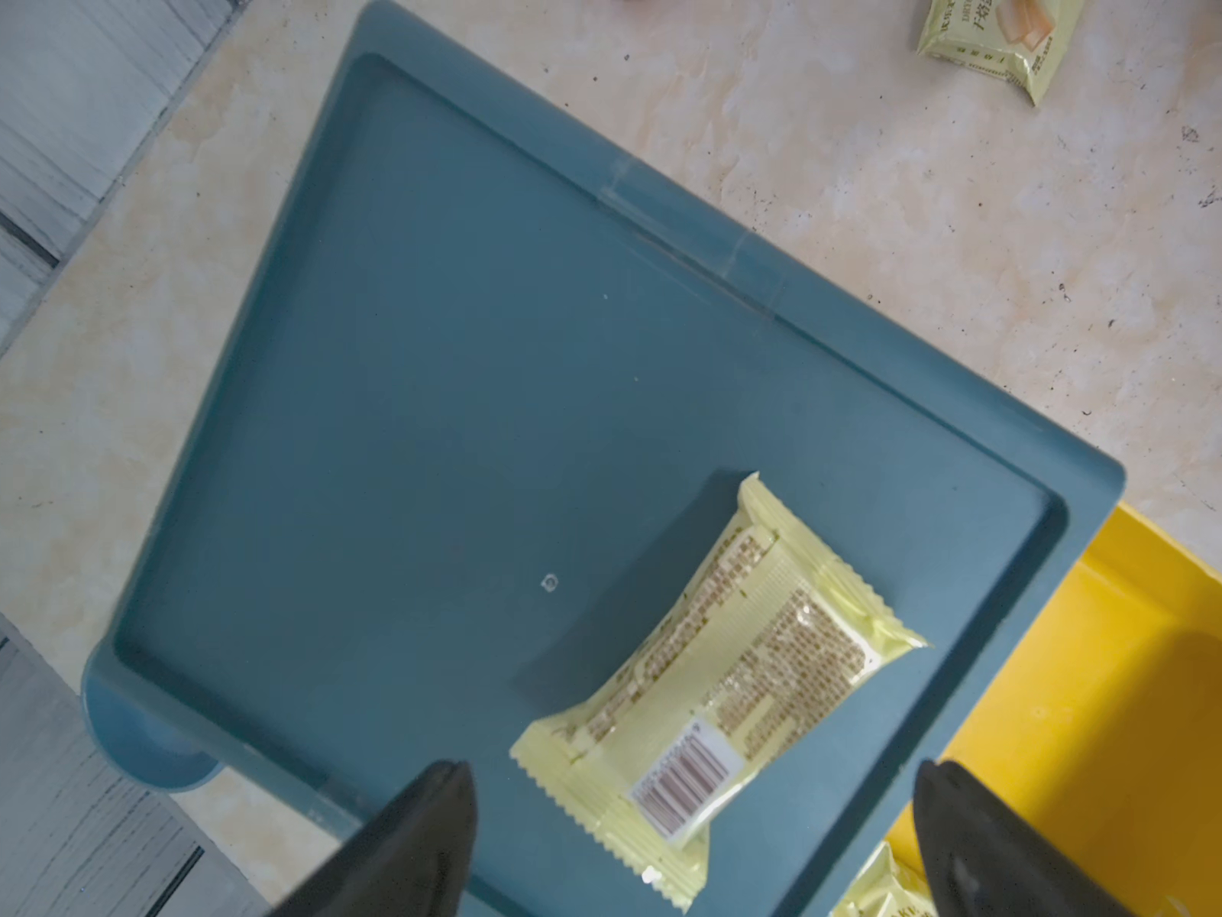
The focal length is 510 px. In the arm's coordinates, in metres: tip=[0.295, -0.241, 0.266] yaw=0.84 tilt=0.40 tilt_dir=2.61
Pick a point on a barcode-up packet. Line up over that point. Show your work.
Barcode-up packet: at (775, 635)
Spot straight below the gripper: (684, 714)
Offset right in the picture ~ 0.021 m
Offset up in the picture ~ 0.017 m
Picture right, in the arm's axes = (cos(yaw), sin(yaw)) = (cos(0.84), sin(0.84)) = (0.667, 0.745)
Picture up, in the arm's axes = (-sin(yaw), cos(yaw)) = (-0.745, 0.667)
Move = offset right * picture right + offset up * picture up = 0.021 * (0.667, 0.745) + 0.017 * (-0.745, 0.667) = (0.001, 0.027) m
Goal = tip + move = (0.295, -0.241) + (0.001, 0.027) = (0.296, -0.214) m
Distance to move = sqrt(0.001**2 + 0.027**2) = 0.027 m
Lined up before moving (within 0.02 m)? 0.027 >= 0.02, so no
